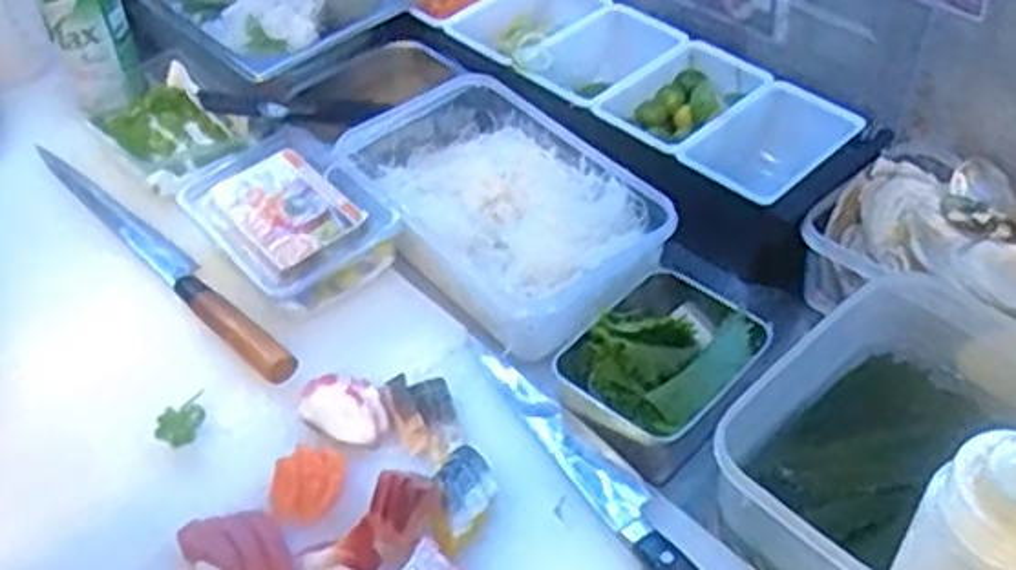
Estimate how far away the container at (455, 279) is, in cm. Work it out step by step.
Edges: (398, 107), (614, 301)
True size ≈ 23.1 cm
Size in pixels = √((614 - 398)² + (301 - 107)²) = 290 px
Focal length ≈ 1090 px
Distance from the camera = focal length · true size / size in pixels = 1090 · 23.1 / 290 = 86.8 cm
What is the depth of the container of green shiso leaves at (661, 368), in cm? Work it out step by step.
Edges: (594, 420), (725, 298)
True size ≈ 12.5 cm
Size in pixels = √((725 - 594)² + (420 - 298)²) = 179 px
Distance from the camera = focal length · true size / size in pixels = 1090 · 12.5 / 179 = 76.1 cm
